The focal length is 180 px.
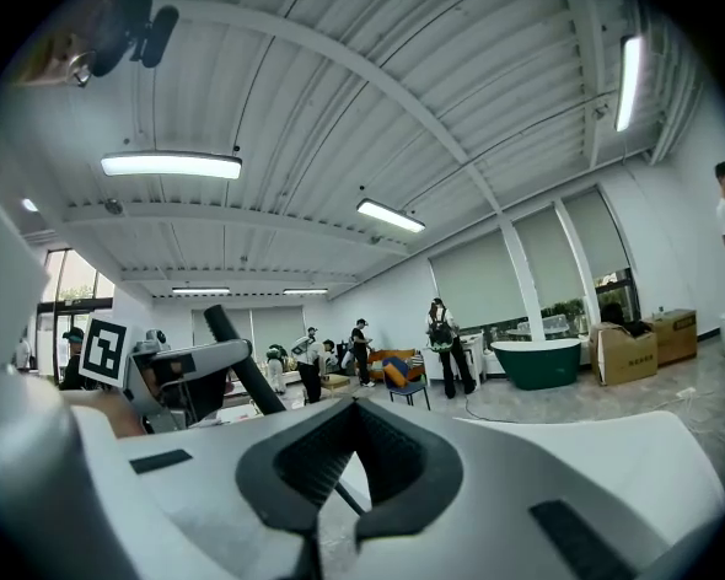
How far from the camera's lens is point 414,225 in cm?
244.6

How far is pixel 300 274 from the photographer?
3903 millimetres

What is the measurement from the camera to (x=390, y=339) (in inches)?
170.01

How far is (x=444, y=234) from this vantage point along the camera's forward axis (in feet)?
10.368

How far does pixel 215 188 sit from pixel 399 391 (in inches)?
116.10

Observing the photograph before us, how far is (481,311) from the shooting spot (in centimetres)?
295.4

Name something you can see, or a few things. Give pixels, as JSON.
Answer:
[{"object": "handle", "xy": [258, 386]}]

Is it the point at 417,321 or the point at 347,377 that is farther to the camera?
the point at 417,321

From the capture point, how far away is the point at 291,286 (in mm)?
4394

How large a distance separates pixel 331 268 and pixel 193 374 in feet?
13.214

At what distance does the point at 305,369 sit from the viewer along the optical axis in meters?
2.956

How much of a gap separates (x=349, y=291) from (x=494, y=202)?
13.313 feet

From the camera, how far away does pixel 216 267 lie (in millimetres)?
2876

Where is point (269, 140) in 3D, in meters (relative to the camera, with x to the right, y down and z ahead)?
(-0.747, -1.236, 1.220)

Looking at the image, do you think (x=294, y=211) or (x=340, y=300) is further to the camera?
(x=340, y=300)

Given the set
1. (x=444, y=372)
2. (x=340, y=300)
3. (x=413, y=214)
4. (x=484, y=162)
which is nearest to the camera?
(x=484, y=162)

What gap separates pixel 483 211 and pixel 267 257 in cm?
369.2

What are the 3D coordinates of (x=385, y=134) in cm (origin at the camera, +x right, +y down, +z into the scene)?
(20.1, -137.8, 139.6)
